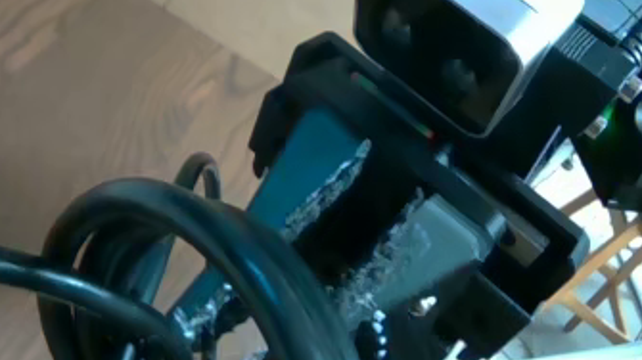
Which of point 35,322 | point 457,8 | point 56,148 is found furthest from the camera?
point 56,148

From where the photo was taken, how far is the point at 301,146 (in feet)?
0.54

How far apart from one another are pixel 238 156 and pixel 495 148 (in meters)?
0.62

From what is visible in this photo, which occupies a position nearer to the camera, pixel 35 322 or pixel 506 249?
pixel 506 249

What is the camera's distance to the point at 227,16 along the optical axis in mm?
902

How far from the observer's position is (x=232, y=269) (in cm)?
7.9

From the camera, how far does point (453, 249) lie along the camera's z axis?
0.15m

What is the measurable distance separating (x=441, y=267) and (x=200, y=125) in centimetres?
65.4

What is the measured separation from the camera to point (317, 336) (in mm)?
74

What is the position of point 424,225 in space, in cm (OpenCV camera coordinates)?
(2.6, 1.1, 15.5)

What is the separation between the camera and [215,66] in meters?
0.88

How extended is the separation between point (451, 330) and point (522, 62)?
10.7 centimetres

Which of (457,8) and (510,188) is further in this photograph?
(510,188)

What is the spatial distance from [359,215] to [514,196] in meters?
0.04

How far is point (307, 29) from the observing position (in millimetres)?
901

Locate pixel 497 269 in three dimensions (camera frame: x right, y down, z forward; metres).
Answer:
(0.052, 0.026, 0.184)

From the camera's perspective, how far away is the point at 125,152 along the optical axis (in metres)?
0.68

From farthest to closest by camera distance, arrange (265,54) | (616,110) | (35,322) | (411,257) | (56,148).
(265,54) → (56,148) → (35,322) → (616,110) → (411,257)

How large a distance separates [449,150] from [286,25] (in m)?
0.76

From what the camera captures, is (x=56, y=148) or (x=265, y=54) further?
(x=265, y=54)

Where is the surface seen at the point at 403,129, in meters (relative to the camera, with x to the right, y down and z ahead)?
(0.023, -0.014, 0.174)

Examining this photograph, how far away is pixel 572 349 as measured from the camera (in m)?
2.16

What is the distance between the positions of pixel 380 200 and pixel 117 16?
0.75 meters
